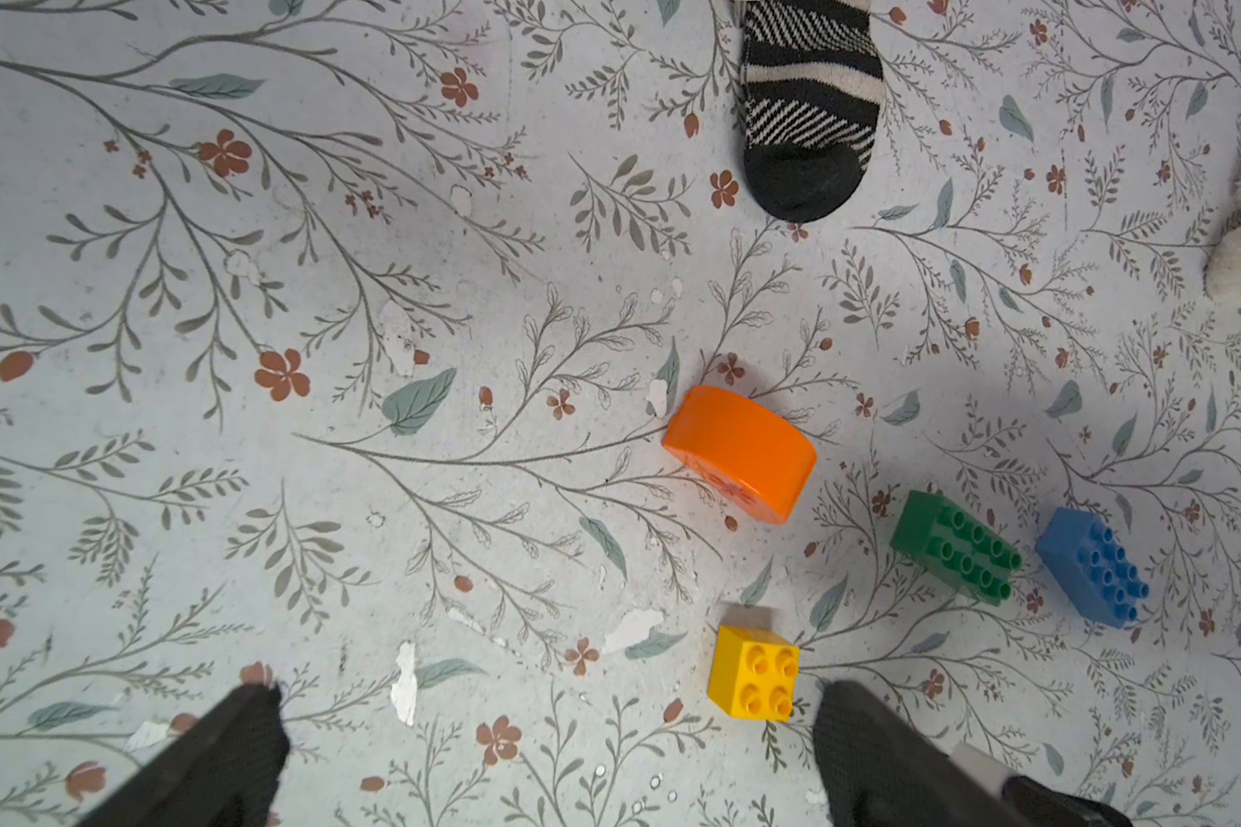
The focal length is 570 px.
Operator: Say how far the yellow square brick at (x=753, y=662) is from the orange half-round brick at (x=753, y=456). No need to be exact. Spell it out.
Robot: Eighty-nine millimetres.
Operator: Determine the physical width of the yellow square brick at (x=753, y=662). No need to be exact. Spell it out.
Robot: Thirty-seven millimetres.
Operator: What's the range from the camera to the striped knit sock? No need to be exact. Spell it out.
Robot: Two hundred sixty-six millimetres.
Operator: what is distance of the orange half-round brick at (x=753, y=456) to the camera
No need to be exact. Spell it out.
Robot: Two hundred thirty-two millimetres.
